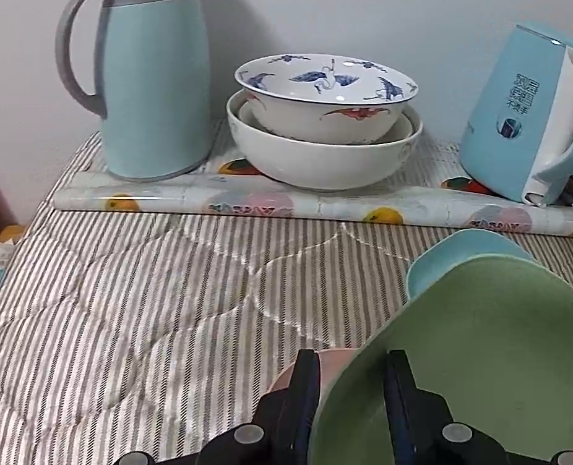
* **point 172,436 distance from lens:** 207 mm.
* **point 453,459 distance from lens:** 65 mm.
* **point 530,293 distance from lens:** 130 mm.
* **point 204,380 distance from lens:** 236 mm.
